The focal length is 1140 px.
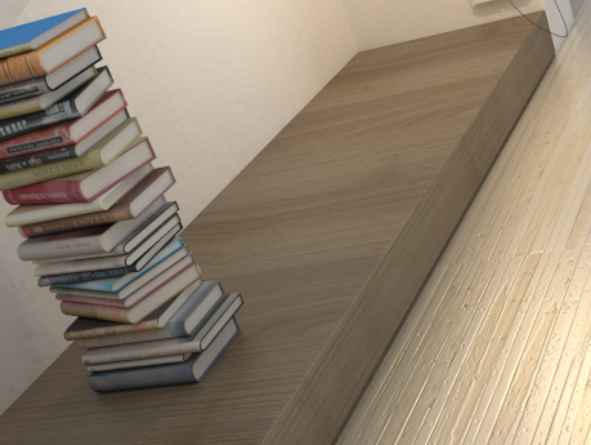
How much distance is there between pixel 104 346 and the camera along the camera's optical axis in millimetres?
2325

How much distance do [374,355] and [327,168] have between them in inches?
35.1

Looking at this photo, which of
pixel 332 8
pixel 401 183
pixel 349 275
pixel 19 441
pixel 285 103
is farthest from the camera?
pixel 332 8

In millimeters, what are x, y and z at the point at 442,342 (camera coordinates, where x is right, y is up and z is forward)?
(306, -250, 2367)

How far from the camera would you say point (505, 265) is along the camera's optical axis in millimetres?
2593

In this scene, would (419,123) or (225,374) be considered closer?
(225,374)

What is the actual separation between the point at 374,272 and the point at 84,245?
2.00 ft

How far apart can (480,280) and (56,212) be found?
956mm

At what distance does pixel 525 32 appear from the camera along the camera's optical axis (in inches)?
145

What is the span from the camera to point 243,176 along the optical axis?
3.33 metres

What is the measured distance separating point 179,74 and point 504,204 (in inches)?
37.4

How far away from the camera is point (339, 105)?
3661mm

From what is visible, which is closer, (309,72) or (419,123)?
(419,123)

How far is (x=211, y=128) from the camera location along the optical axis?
10.8ft

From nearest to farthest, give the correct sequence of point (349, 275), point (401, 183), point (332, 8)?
point (349, 275) → point (401, 183) → point (332, 8)

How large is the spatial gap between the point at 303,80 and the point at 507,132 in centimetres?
78

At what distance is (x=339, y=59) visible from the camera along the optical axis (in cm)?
406

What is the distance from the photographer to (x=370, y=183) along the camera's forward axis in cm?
291

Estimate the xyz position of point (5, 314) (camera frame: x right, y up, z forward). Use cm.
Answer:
(-60, -19, 247)

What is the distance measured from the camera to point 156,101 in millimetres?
3071

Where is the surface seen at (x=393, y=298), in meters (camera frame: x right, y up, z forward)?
(0.21, -0.16, 2.47)

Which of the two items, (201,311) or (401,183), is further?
(401,183)

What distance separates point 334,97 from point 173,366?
172 centimetres
